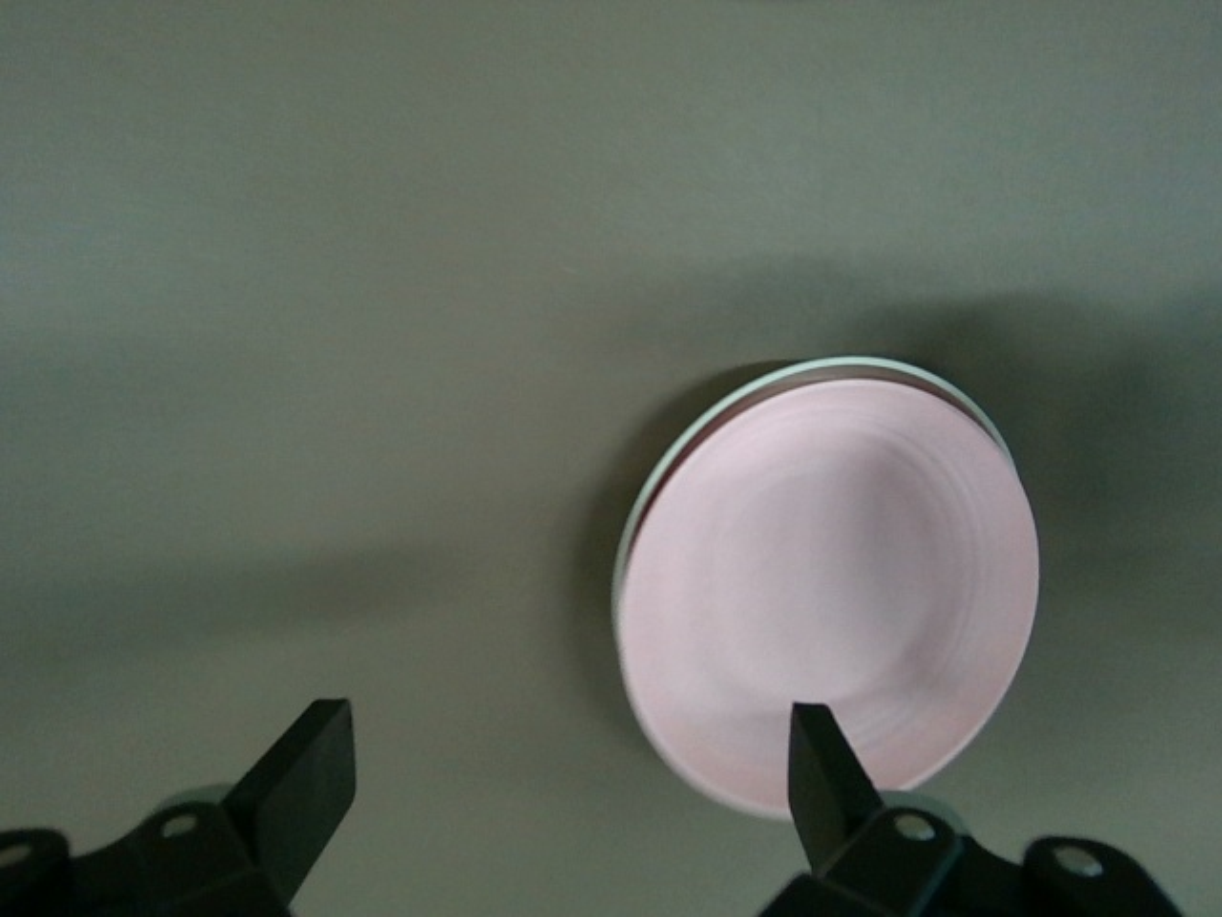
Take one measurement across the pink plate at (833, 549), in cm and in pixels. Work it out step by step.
True span ≈ 17.6 cm
Opposite edges: (617, 596), (1035, 596)
Span in the image = 1035 − 617 = 418 px
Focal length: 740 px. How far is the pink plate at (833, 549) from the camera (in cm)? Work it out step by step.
Depth = focal length × true span ÷ span in the image = 740 × 17.6 ÷ 418 = 31.2 cm
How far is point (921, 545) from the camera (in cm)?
32.2
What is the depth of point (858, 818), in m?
0.113
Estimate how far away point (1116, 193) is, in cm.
33.4
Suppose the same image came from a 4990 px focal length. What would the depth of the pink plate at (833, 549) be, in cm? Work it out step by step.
Depth = focal length × true span ÷ span in the image = 4990 × 17.6 ÷ 418 = 210.1 cm
